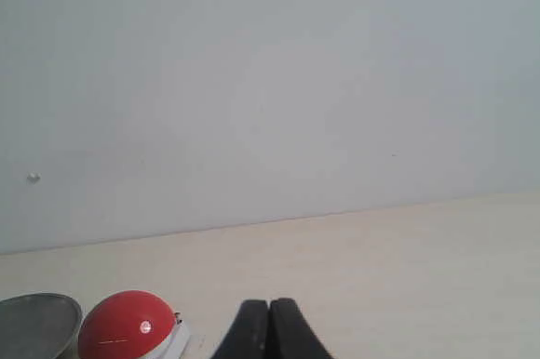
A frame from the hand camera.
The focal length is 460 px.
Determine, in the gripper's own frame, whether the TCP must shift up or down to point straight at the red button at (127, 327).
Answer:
down
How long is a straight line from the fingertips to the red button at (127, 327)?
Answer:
about 32.5 cm
